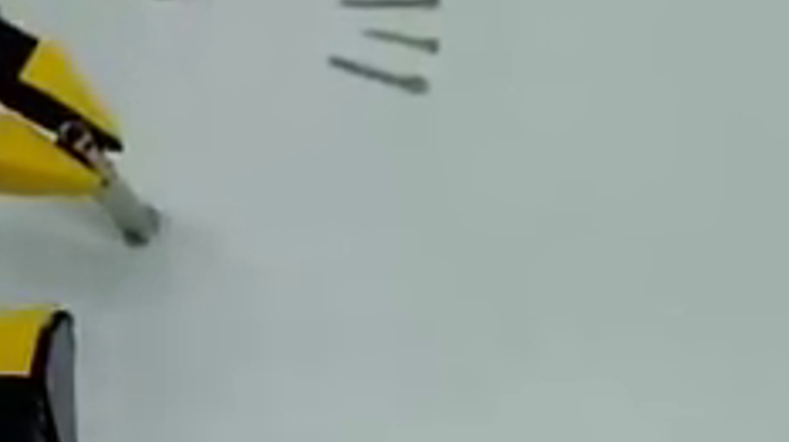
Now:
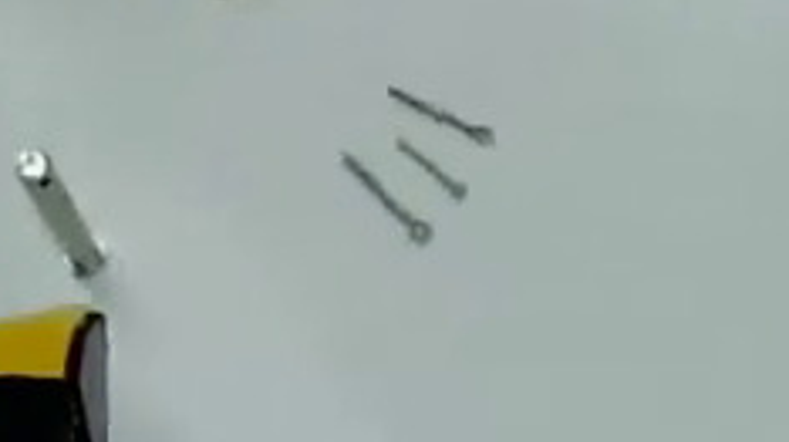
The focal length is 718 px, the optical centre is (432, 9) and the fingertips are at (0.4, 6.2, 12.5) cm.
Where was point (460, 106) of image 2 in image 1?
out of view
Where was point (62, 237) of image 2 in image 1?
[112, 212]
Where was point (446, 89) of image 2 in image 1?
out of view
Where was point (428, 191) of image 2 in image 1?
[406, 56]
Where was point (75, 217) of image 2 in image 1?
[123, 190]
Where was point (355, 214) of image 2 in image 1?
[351, 94]
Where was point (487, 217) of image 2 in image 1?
[463, 56]
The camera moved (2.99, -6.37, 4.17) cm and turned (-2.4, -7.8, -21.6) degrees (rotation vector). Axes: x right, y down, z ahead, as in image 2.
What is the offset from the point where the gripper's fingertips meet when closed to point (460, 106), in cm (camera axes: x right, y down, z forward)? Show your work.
In image 1: out of view, so can't triangulate
Estimated depth ≈ 32.8 cm
Right of the camera = (x - centre x) × depth / focal length = (460 - 432) × 32.8 / 718 = 1.3 cm
Down from the camera = (y - centre y) × depth / focal length = (106 - 9) × 32.8 / 718 = 4.4 cm
From the fingertips = (right, down, depth) - fingertips = (1.3, 4.4, 32.8) - (0.4, 6.2, 12.5) = (0.9, -1.8, 20.3) cm
Between the fingers? no
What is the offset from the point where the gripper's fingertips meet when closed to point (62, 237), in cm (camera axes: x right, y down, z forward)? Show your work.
In image 1: (112, 212)
Lens distortion: too large to triangulate
Estimated depth ≈ 22.9 cm
Right of the camera ≈ -13.6 cm
Down from the camera ≈ 8.4 cm
From the fingertips = (right, down, depth) - fingertips = (-13.6, 8.4, 22.9) - (0.4, 6.2, 12.5) = (-14.0, 2.2, 10.4) cm
Between the fingers? no
